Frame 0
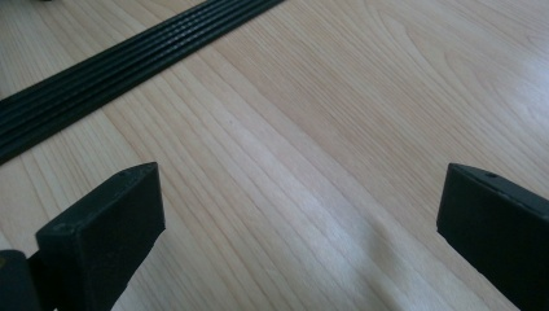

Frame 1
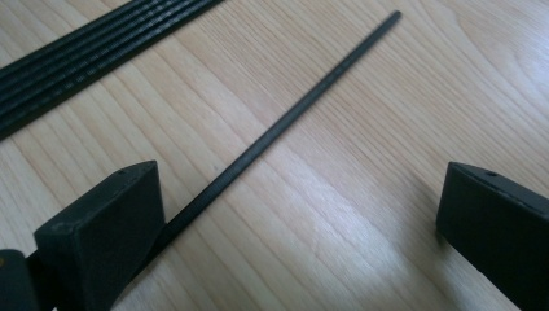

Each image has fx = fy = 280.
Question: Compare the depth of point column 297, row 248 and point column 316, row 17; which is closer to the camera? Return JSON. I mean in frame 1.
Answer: {"value": "point column 297, row 248"}

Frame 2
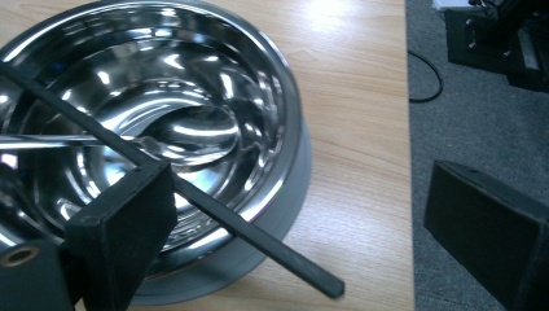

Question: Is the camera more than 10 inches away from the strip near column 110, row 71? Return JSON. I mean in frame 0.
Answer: {"value": false}

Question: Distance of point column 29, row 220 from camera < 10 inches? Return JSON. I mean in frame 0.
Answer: {"value": true}

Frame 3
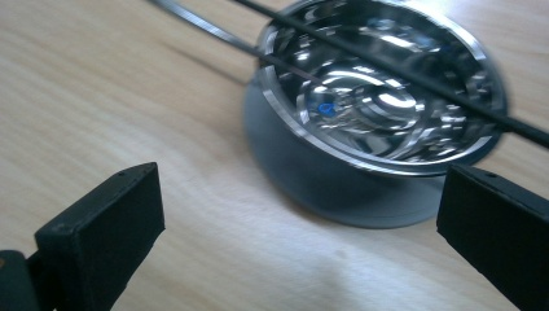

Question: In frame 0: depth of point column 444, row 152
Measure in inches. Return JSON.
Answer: {"value_in": 5.6}

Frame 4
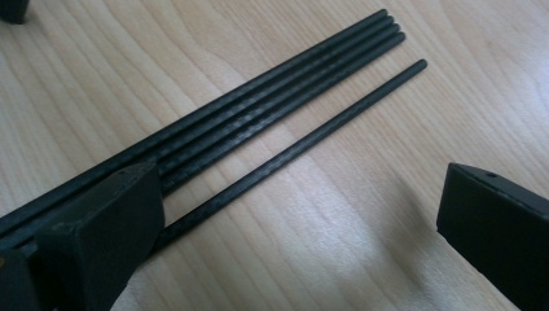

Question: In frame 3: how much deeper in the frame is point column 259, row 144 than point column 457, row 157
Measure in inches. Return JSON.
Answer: {"value_in": 1.9}

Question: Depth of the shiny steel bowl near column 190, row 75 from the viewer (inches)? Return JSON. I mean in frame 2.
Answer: {"value_in": 6.4}

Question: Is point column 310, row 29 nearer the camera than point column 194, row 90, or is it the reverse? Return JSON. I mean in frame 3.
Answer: {"value": "point column 310, row 29"}

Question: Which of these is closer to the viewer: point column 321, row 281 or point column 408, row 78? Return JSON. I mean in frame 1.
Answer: {"value": "point column 321, row 281"}

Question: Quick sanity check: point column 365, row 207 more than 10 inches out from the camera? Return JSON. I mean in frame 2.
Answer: {"value": false}

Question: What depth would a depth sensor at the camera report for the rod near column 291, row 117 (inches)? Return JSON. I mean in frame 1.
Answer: {"value_in": 4.3}

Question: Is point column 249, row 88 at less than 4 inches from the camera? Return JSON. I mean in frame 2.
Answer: {"value": false}

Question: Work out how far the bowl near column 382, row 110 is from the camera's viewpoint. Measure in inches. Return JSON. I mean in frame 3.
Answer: {"value_in": 7.2}

